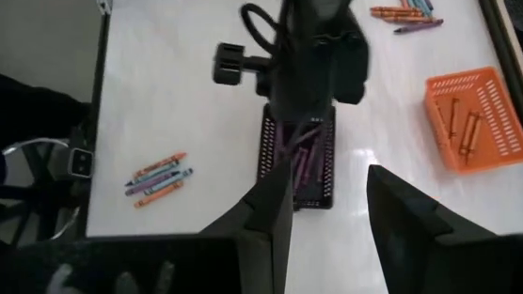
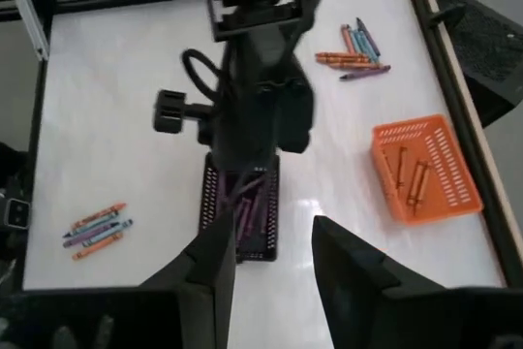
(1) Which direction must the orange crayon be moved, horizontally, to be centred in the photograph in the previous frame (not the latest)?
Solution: Right
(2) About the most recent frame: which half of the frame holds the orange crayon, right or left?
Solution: Left
